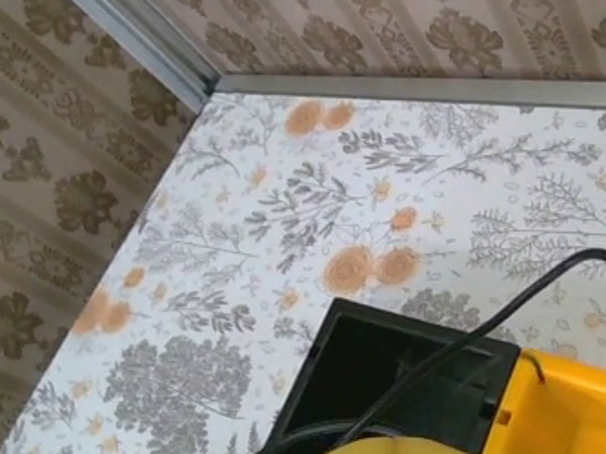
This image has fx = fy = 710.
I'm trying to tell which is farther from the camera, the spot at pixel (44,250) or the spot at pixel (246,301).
the spot at pixel (44,250)
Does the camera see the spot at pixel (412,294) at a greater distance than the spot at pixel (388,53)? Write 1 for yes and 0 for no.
0
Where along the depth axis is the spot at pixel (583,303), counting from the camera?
about 40.7 cm
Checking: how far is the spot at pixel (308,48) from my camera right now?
about 67.2 cm
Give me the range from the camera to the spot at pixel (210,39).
about 75.1 cm
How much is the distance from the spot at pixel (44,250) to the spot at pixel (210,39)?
about 27.0 cm
